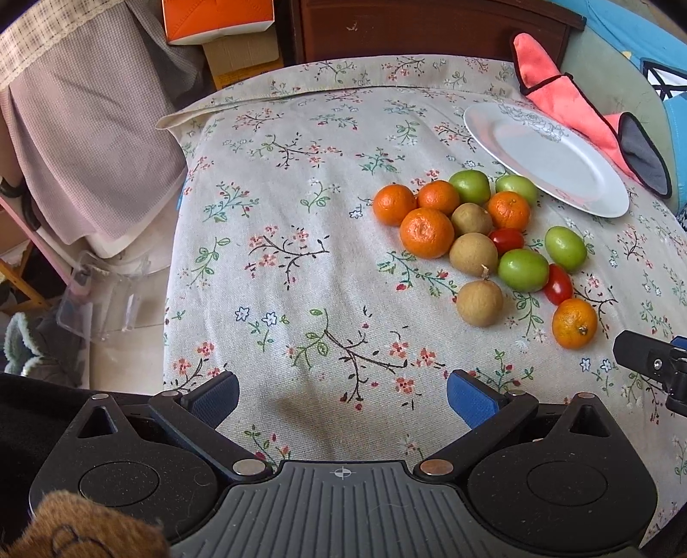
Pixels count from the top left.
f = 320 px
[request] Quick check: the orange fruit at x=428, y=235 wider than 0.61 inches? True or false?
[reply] true
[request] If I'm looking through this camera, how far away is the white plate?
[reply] It's about 11.0 inches away.
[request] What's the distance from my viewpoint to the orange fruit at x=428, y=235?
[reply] It's roughly 7.3 inches from the lens.
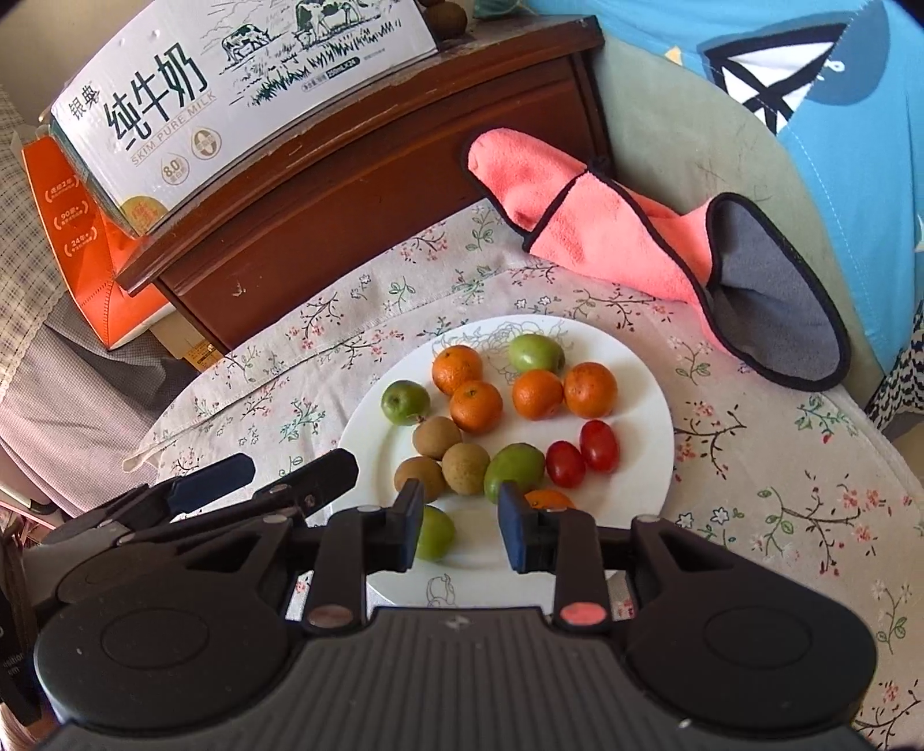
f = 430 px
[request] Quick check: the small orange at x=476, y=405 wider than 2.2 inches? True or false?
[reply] false
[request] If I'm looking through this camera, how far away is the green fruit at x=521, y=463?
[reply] It's about 8.3 inches away.
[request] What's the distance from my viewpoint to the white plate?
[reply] It's roughly 7.9 inches from the lens.
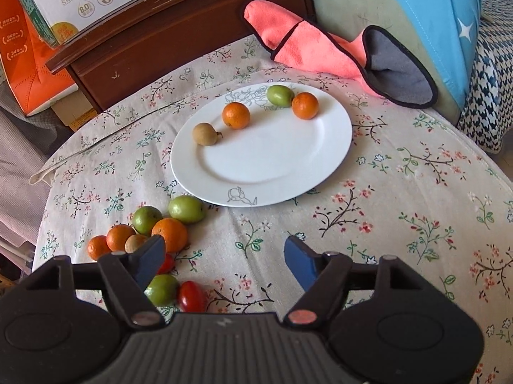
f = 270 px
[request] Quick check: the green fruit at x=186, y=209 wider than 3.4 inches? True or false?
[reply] false
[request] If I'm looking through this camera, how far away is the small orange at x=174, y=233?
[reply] It's about 9.0 inches away.
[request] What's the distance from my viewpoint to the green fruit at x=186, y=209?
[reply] It's roughly 9.5 inches from the lens.
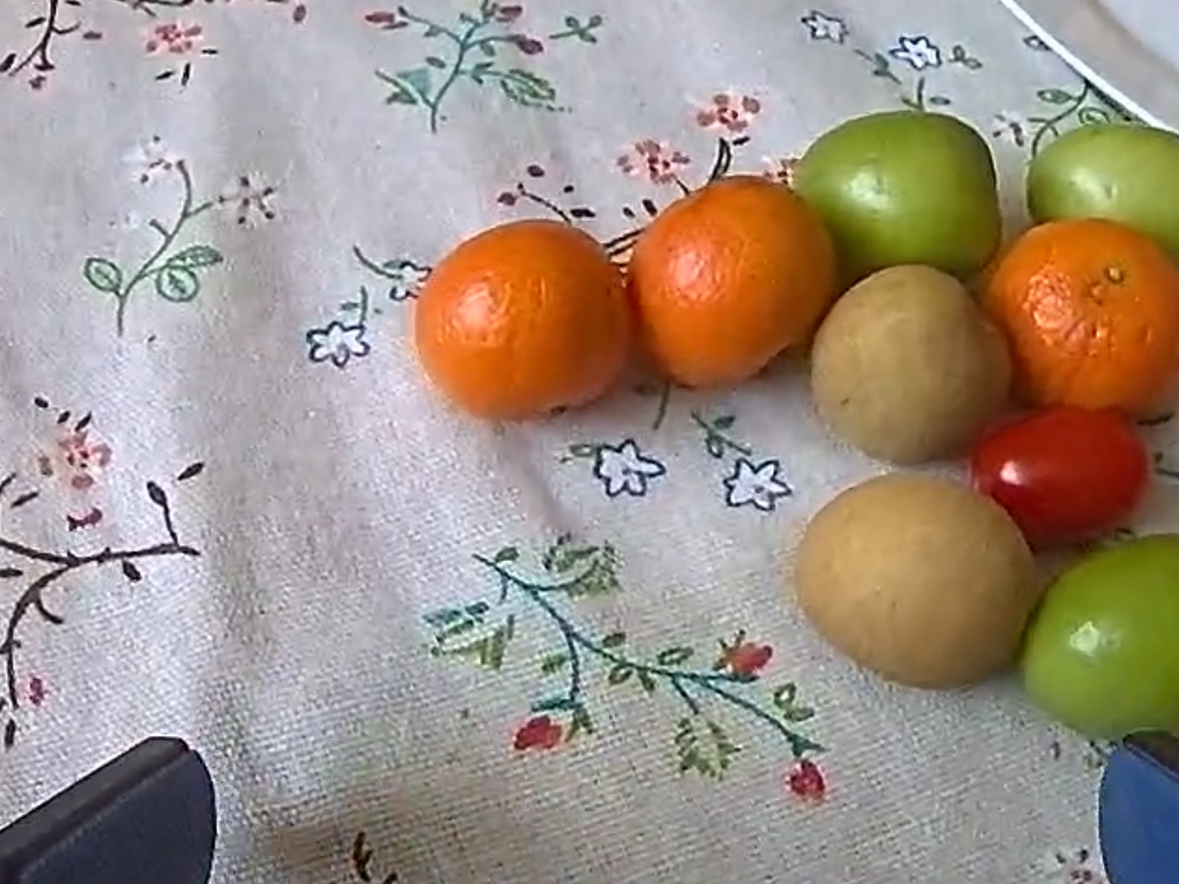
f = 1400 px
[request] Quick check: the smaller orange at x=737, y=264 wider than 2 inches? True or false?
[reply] false
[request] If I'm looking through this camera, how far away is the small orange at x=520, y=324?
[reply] It's about 7.2 inches away.
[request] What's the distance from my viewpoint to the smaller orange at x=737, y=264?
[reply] It's roughly 7.4 inches from the lens.
